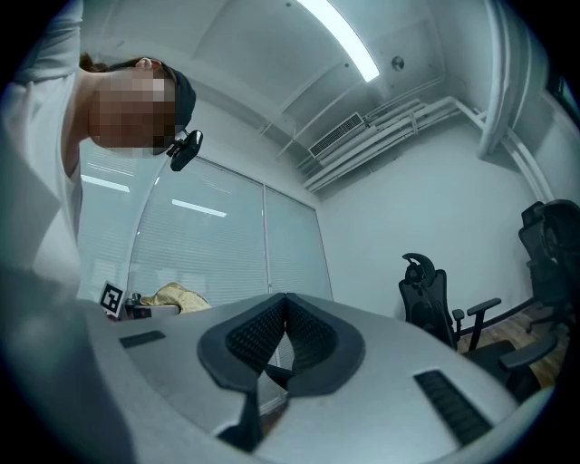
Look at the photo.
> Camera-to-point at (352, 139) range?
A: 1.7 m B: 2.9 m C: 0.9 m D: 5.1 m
A
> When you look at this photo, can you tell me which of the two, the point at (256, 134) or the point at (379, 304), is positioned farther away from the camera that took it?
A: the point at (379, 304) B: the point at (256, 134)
B
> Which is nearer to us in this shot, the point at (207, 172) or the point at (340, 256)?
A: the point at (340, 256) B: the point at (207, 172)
B
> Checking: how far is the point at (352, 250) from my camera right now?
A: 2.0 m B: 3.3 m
A
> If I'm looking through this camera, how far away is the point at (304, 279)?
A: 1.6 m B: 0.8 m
A
